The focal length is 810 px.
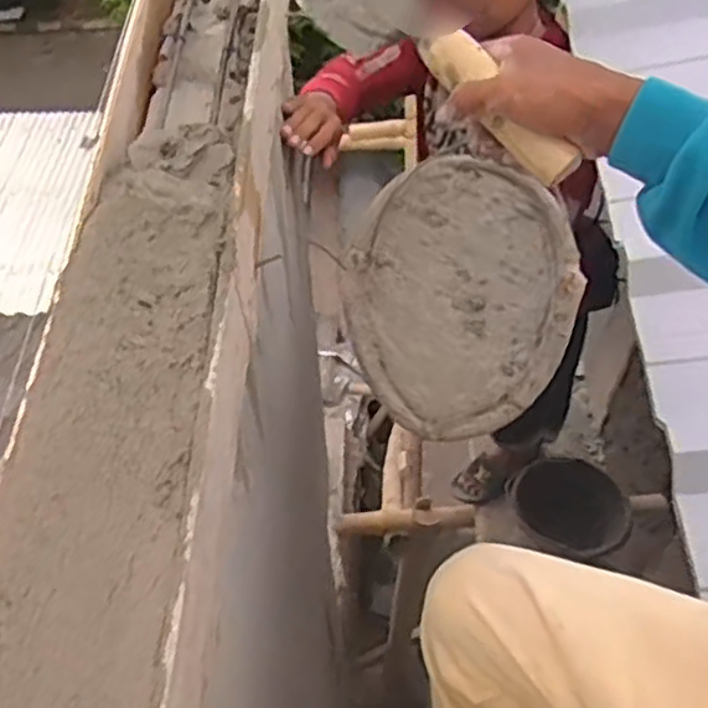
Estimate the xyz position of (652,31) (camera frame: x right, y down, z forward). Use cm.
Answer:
(38.7, -42.1, 104.4)

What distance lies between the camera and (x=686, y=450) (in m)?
0.711

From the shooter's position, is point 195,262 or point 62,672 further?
point 195,262

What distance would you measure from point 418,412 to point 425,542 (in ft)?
5.447

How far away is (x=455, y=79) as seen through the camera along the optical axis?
0.512m

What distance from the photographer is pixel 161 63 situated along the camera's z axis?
0.812 m

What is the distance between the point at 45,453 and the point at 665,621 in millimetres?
443

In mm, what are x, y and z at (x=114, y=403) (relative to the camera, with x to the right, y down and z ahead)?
(-165, 33, 557)

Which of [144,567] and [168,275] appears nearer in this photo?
[144,567]

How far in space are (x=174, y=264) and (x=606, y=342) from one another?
5.661 ft

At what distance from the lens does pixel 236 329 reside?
62.4 cm

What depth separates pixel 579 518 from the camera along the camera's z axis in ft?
6.403

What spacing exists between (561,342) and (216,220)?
298mm

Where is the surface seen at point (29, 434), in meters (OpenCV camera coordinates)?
(-0.220, 0.053, 0.548)

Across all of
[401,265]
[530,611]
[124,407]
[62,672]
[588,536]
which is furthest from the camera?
[588,536]

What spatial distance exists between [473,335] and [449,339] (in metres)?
0.021

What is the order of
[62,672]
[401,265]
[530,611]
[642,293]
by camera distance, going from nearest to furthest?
[62,672] < [530,611] < [401,265] < [642,293]

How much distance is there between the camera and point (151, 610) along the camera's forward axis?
0.483 metres

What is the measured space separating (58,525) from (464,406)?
1.086ft

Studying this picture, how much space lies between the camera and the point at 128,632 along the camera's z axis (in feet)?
1.562

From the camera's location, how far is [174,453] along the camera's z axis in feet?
1.755

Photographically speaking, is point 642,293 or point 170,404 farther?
point 642,293

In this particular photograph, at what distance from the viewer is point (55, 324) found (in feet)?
1.965
